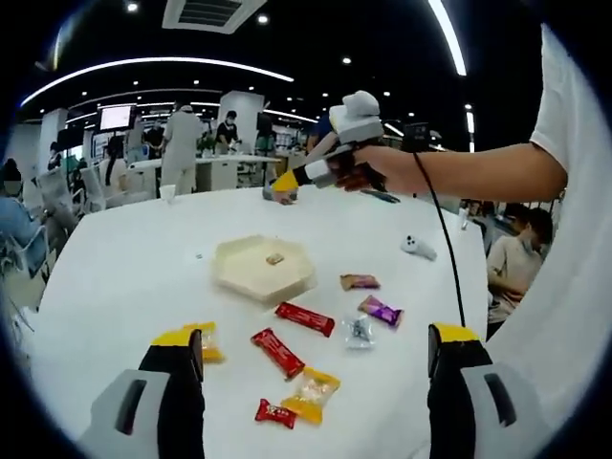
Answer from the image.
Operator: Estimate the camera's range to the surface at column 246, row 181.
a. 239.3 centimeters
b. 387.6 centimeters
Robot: b
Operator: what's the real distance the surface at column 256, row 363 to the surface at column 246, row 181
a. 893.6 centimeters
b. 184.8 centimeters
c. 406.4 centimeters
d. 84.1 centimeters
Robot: c
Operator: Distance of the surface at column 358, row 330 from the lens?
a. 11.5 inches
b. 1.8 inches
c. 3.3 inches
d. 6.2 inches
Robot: a
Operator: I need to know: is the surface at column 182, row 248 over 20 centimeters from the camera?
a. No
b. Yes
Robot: b
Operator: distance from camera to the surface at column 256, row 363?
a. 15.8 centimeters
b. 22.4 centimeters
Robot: b
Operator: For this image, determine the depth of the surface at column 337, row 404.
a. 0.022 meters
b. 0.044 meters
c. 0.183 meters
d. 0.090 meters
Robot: c
